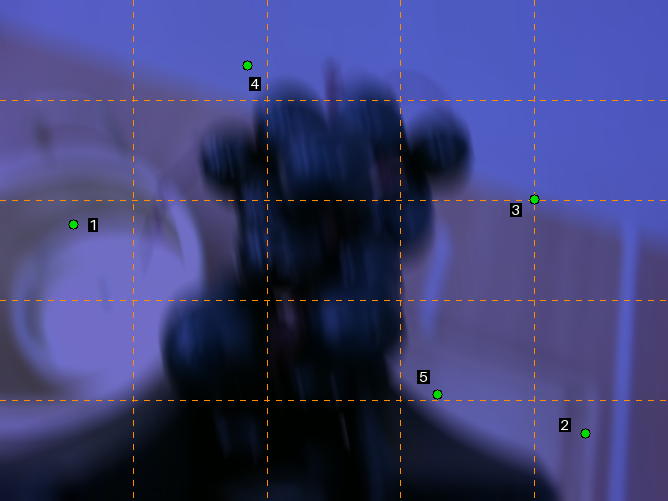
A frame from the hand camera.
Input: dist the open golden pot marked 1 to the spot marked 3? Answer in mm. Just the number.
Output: 384
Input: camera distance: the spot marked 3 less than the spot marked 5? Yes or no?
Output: no
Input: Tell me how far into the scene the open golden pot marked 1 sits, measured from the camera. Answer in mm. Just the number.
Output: 305
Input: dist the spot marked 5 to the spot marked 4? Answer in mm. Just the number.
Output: 292
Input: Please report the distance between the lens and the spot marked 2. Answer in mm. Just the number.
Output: 282
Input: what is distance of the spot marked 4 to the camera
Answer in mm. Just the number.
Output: 321
